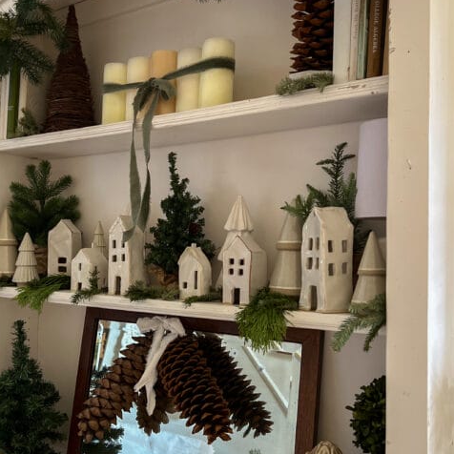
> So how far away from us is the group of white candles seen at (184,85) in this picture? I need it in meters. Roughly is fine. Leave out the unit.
1.6
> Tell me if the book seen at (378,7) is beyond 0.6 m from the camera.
yes
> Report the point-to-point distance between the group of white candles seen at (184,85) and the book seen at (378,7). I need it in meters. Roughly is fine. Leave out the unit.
0.4
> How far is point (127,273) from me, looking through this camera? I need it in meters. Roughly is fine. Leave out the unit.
1.6
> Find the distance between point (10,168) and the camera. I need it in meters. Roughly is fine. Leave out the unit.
1.9
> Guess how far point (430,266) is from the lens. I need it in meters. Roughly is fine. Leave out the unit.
1.2
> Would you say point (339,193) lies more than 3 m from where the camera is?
no
